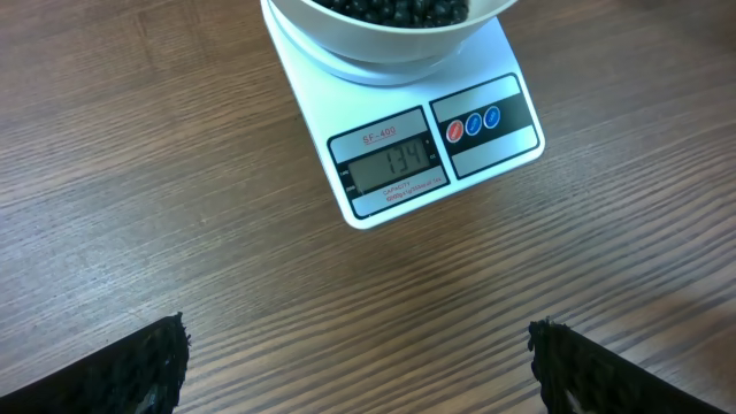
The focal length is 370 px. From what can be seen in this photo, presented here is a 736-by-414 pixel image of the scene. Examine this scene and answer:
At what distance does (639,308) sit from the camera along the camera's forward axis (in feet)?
0.901

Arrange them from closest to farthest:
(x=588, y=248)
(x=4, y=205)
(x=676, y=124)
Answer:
1. (x=4, y=205)
2. (x=588, y=248)
3. (x=676, y=124)

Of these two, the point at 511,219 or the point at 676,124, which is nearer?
the point at 511,219

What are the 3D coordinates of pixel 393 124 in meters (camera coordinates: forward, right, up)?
(0.241, 0.016, 0.054)

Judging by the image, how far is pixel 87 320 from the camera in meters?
0.224

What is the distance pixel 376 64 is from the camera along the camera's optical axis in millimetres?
220

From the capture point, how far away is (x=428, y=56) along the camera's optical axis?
0.673ft

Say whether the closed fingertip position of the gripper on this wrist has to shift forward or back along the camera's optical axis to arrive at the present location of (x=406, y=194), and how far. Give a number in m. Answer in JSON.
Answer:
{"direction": "forward", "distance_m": 0.148}

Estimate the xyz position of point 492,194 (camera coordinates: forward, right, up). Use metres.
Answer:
(0.269, 0.089, 0.009)

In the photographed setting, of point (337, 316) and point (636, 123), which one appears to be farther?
point (636, 123)

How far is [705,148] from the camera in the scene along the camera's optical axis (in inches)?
11.72

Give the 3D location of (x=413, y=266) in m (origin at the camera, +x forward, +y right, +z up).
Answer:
(0.255, 0.030, -0.040)

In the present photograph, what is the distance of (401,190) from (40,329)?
234 mm

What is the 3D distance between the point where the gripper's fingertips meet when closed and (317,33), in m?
0.149

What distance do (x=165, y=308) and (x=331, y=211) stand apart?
0.120 metres

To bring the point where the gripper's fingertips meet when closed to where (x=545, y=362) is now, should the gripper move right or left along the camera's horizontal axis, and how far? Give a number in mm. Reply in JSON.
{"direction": "right", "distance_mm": 47}

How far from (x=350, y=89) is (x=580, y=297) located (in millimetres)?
219

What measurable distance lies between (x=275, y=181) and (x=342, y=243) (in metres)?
0.061

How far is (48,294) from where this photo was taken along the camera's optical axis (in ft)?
0.731

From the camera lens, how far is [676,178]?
11.46 inches

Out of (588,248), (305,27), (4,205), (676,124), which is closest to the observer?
(305,27)

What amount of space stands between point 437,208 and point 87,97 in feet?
0.792

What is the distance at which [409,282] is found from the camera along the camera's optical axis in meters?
0.254

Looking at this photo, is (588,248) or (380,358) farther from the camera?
(588,248)

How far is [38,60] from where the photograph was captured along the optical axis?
0.236 m

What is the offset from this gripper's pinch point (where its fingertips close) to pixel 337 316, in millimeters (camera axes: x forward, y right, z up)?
(150, -20, -38)

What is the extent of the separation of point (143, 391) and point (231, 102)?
20.8cm
